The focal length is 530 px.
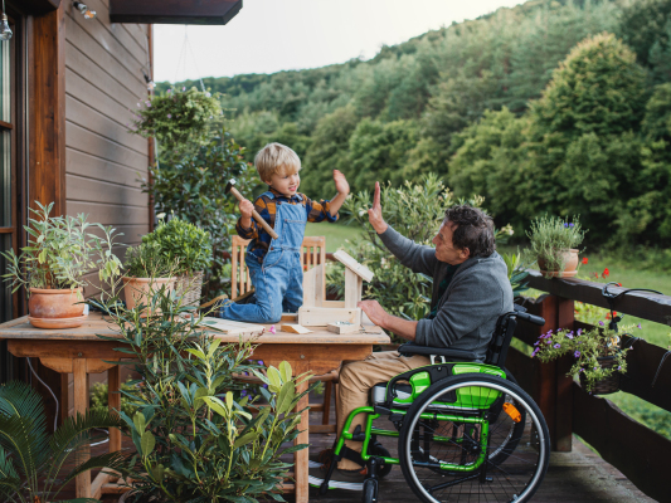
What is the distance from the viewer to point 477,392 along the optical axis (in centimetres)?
199

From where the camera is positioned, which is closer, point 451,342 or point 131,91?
point 451,342

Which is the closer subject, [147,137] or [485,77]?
[147,137]

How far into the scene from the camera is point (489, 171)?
59.4 ft

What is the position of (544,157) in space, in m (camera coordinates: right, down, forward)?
(6.25, -2.81, 15.91)

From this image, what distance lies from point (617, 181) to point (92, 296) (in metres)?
14.7

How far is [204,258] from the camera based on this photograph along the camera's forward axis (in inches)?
92.0

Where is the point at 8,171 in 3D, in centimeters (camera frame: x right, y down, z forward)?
(-151, -37, 245)

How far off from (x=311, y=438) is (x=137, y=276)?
142cm

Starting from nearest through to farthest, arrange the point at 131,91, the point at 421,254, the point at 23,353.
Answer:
the point at 23,353
the point at 421,254
the point at 131,91

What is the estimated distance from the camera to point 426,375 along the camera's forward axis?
201 cm

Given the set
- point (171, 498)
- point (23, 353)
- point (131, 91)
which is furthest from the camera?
point (131, 91)

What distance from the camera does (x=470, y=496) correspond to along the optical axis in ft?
7.38

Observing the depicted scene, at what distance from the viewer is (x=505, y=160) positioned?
17.2m

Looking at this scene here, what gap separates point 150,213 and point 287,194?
2730 mm

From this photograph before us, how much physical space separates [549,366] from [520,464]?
1.72ft

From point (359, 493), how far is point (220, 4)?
119 inches

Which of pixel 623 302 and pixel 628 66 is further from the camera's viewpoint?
pixel 628 66

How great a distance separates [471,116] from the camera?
2118 cm

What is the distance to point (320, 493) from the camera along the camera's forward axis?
2.23 metres

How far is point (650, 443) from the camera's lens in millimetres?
2140

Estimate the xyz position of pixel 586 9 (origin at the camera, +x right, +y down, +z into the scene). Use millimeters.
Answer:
(9155, -8858, 19433)

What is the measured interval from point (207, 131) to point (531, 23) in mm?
21550
